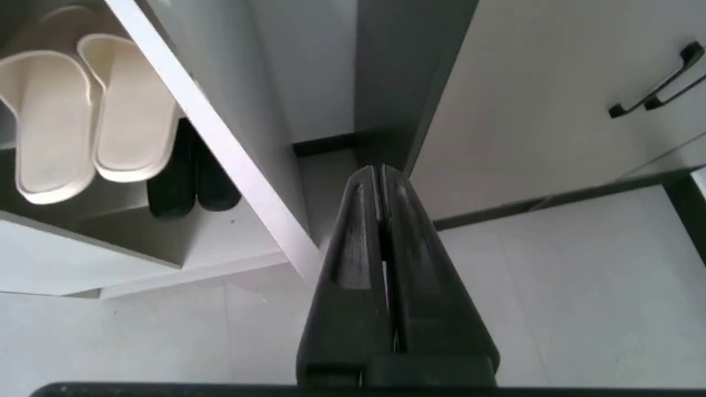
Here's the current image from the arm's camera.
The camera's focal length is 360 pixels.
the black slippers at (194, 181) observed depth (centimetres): 61
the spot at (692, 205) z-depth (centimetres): 102
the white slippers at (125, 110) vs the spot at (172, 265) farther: spot at (172, 265)
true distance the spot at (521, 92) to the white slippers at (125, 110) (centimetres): 40
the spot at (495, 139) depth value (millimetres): 451
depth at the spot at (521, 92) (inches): 14
